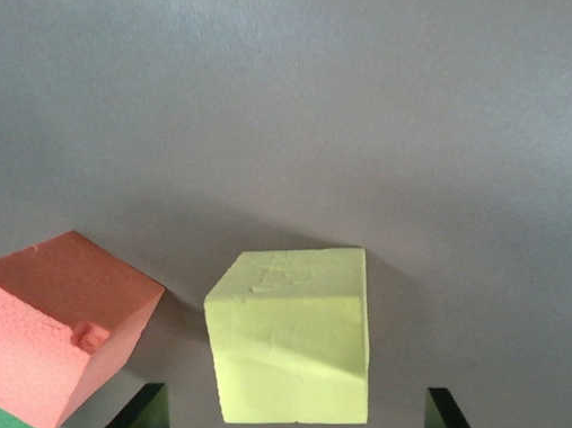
distance from fingertips to the pink block?
1) 11 cm
2) 6 cm
-> 1
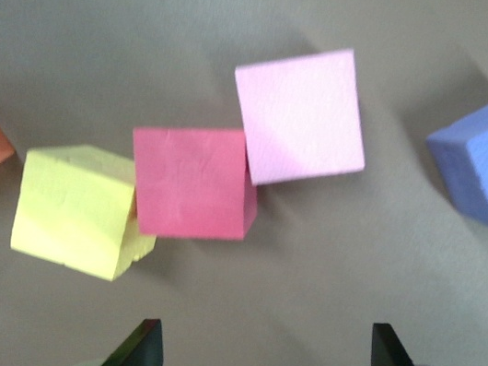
distance from fingertips to the orange block at (x=4, y=150)?
1) 23 cm
2) 12 cm
-> 1
